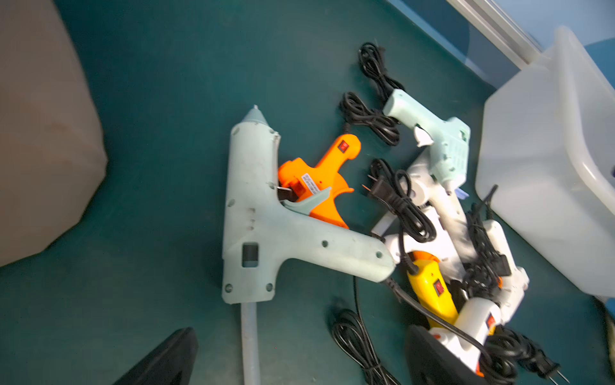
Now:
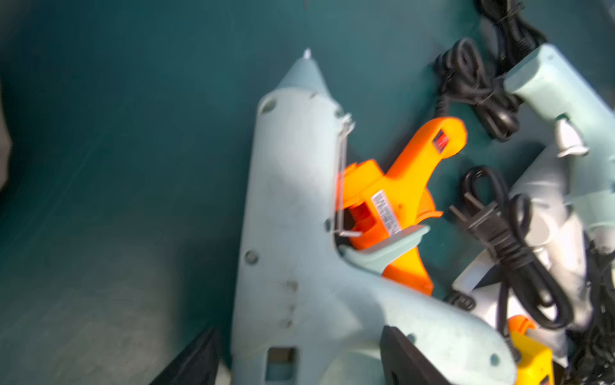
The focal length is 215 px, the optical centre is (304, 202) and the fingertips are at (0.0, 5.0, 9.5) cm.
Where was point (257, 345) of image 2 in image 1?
[235, 241]
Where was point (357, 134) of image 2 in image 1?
[295, 148]
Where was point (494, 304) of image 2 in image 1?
[395, 238]
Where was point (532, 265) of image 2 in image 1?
[408, 207]
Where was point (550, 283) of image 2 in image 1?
[420, 216]
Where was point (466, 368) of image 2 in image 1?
[361, 259]
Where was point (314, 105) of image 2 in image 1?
[257, 127]
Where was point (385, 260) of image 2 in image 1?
[309, 207]
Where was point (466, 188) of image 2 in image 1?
[372, 174]
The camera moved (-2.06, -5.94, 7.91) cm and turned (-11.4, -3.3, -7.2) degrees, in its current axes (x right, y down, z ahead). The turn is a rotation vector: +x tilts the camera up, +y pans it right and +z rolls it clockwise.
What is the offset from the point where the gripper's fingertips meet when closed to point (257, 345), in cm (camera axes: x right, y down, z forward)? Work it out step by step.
Match in image 1: (235, 241)
Lens distortion: small
Without the rotation = (235, 241) rotated by (11.4, 3.3, 7.2) degrees = (248, 190)
Shift in y = 190 − 345 = -155 px
Pixels from centre = 190 − 202 = -12 px
Depth = (focal length × move down − pixels from centre × move ahead) ÷ shift = (215 × (-5.94) − (-12) × 7.91) ÷ (-155) = (-1277.1 − (-94.92)) ÷ (-155) = -1182.18 ÷ (-155) = 7.6 cm
Right of the camera ≈ -1.7 cm
Down from the camera ≈ 4.7 cm
Offset = (right, down, depth) − fingertips = (-1.7, 4.7, 7.6) − (0.0, 5.0, 9.5) = (-1.7, -0.3, -1.9) cm
Between the fingers? maybe
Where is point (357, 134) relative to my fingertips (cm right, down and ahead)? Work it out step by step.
Match in image 1: (295, 148)
Lens distortion: small
Without the rotation = (295, 148) rotated by (11.4, 3.3, 7.2) degrees = (317, 100)
Shift in x = 317 − 357 = -40 px
Pixels from centre = 317 − 304 = 13 px
Depth = (focal length × move right − pixels from centre × move ahead) ÷ shift = (215 × (-2.06) − 13 × 7.91) ÷ (-40) = (-442.9 − 102.83) ÷ (-40) = -545.73 ÷ (-40) = 13.6 cm
Right of the camera ≈ 3.4 cm
Down from the camera ≈ -4.1 cm
Offset = (right, down, depth) − fingertips = (3.4, -4.1, 13.6) − (0.0, 5.0, 9.5) = (3.4, -9.1, 4.1) cm
Between the fingers? no
